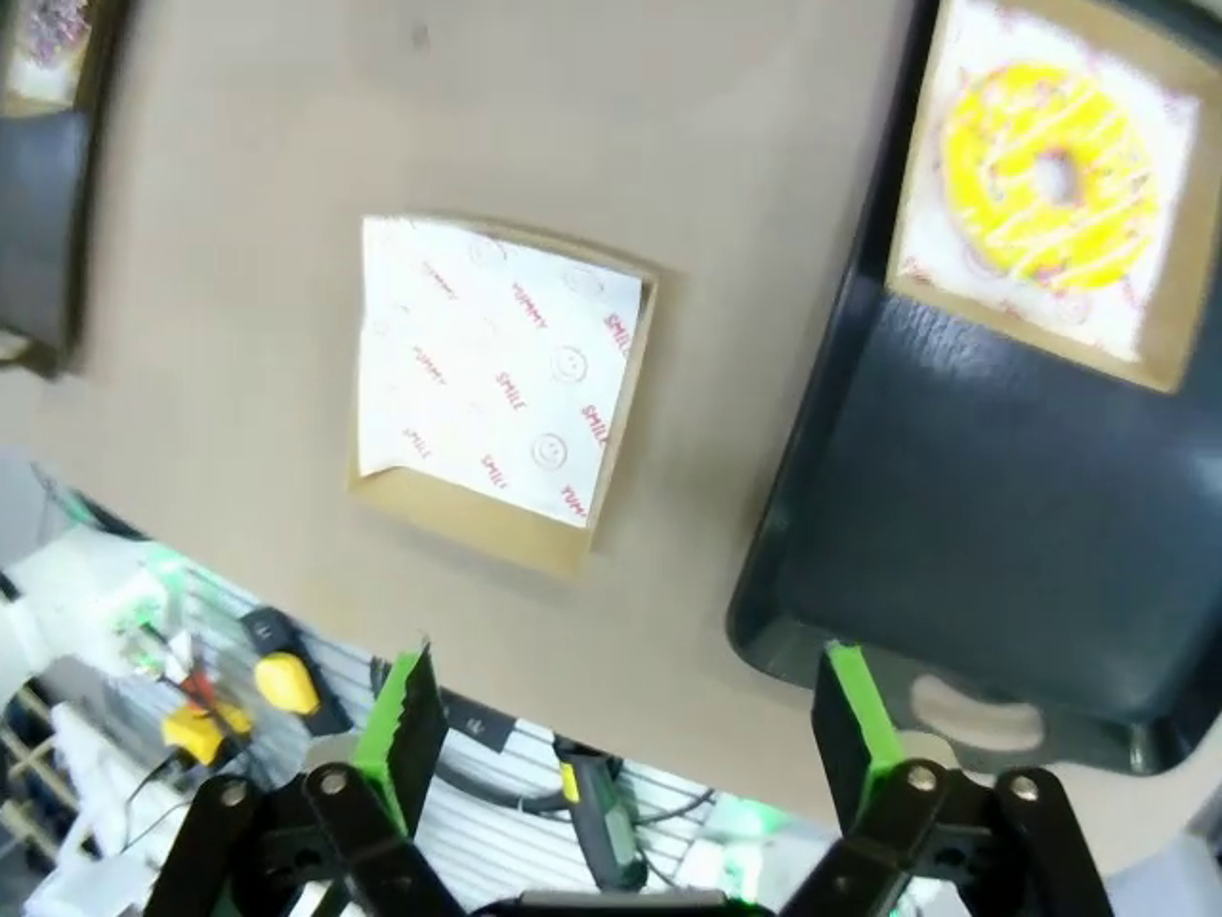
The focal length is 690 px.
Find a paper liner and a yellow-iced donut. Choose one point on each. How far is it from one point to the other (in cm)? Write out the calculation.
Paper liner: pixel (503, 394), depth ≈ 33.0 cm
Yellow-iced donut: pixel (1051, 174), depth ≈ 20.4 cm
Difference in the image plane ≈ 22.7 cm
Depth difference = 33.0 − 20.4 = 12.6 cm
Total distance = √(difference in the image plane² + depth difference²) = √(22.7² + 12.6²) = 26.0 cm
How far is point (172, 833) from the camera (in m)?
0.727
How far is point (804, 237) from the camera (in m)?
0.272
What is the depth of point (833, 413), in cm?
28.1
